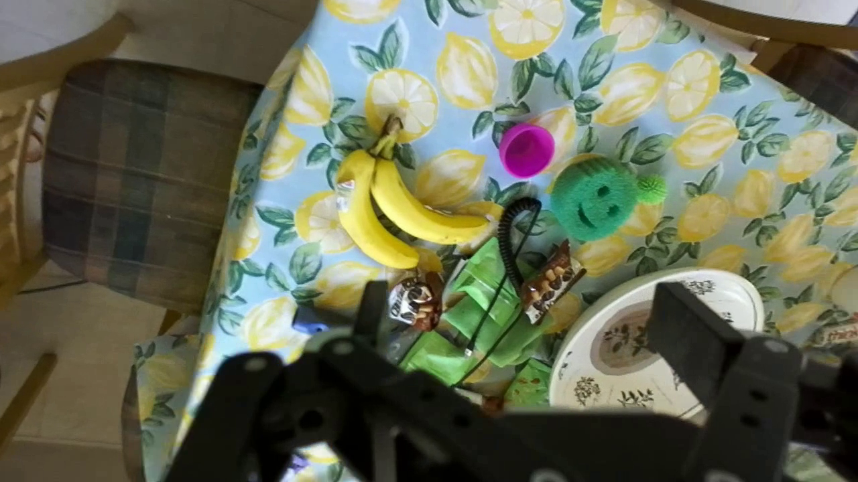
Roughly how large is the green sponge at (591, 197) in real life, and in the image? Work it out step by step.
Actual size ≈ 9.4 cm
Edges: (561, 224), (625, 169)
Apparent size = √((625 - 561)² + (224 - 169)²) = 84 px
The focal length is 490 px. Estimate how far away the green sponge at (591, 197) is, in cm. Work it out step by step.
Distance = focal length · actual size / apparent size = 490 · 9.4 / 84 = 54.8 cm
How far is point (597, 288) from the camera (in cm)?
69.7
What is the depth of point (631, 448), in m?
0.087
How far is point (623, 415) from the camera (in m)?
0.096
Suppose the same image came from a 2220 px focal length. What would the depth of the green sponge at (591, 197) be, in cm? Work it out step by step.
Distance = focal length · actual size / apparent size = 2220 · 9.4 / 84 = 248.4 cm
